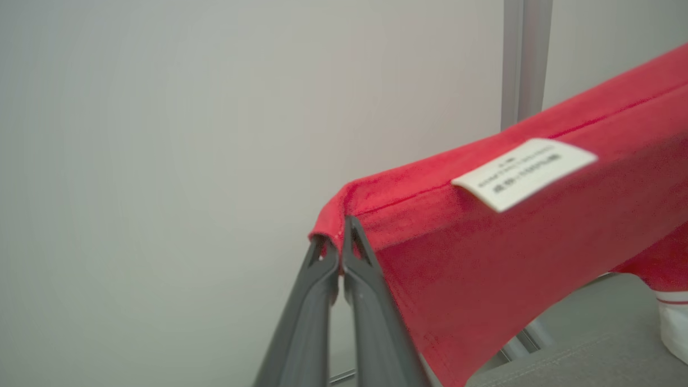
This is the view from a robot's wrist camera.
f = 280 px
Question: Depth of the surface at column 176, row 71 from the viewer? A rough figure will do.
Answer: The surface at column 176, row 71 sits about 24 cm away.

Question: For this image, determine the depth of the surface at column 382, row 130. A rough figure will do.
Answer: Approximately 31 cm.

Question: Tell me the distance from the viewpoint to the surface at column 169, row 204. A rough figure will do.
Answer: Roughly 30 cm from the viewpoint.

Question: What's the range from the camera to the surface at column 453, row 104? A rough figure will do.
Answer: About 32 cm from the camera.

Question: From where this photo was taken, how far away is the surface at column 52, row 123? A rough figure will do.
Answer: I'd say 23 cm.

